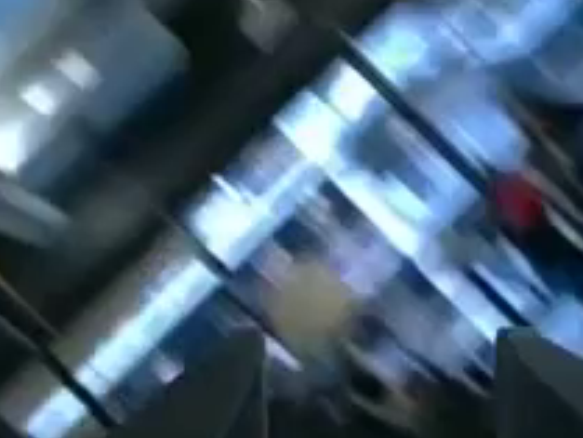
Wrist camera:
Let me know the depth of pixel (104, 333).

402 cm.

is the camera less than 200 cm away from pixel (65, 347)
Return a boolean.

False

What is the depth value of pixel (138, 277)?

403 cm.

